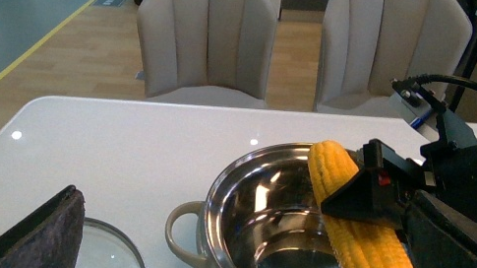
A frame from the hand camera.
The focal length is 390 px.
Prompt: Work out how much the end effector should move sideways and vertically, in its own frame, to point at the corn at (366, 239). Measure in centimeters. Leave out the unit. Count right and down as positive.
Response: (+10.5, +14.5)

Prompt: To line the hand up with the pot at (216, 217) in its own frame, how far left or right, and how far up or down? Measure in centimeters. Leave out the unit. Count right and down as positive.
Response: (+0.1, +20.0)

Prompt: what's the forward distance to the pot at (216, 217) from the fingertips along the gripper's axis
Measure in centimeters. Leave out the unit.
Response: 20.1

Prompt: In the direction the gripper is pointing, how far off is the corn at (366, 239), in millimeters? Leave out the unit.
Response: 121

